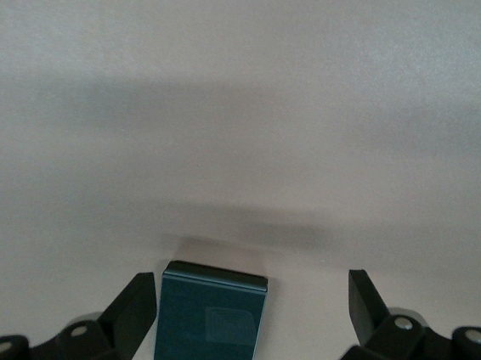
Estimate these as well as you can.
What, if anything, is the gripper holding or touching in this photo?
Nothing that can be seen
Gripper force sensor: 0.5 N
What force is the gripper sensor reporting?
The gripper force sensor reports 0.5 N.
Does the spot at (211, 313) sit on the left-hand side of the gripper in this picture?
yes
how far up or down should you move the gripper, in its own frame, to line up on the spot at (211, 313) (centimeters)? Just the number. Positive means down.
+5.1
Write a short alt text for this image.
A dark teal box-shaped object sits between two black gripper fingers over a plain pale surface.
Along the approach vector, what's the offset from the TCP to the spot at (211, 313) (centimeters)? Just the number.
5.1
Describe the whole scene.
The camera looks at a plain, pale grey surface with soft shadows across it. At the bottom, a dark teal object with a box-like shape is partly in view, with a black gripper finger on either side of it. The rest of the surface is empty.
